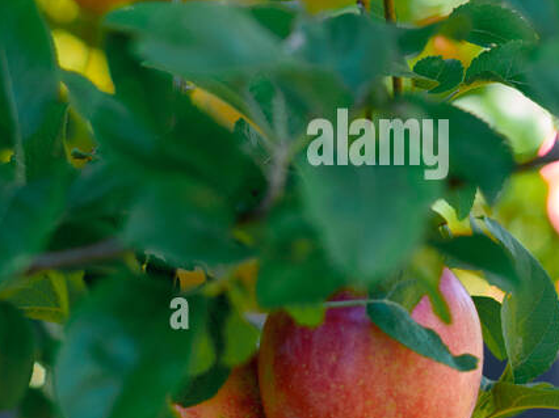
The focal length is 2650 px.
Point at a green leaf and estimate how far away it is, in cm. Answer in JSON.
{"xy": [13, 68], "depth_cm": 80.7}
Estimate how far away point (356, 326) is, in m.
0.869
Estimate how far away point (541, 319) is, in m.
0.949
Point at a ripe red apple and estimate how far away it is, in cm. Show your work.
Location: (369, 391)
Edge pixels: (267, 410), (482, 367)
Size in the image = √((482 − 267)² + (410 − 367)²) = 219 px
Real size ≈ 7.2 cm
Depth = focal length × real size / size in the image = 2650 × 7.2 / 219 = 87.1 cm
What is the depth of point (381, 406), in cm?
85.9
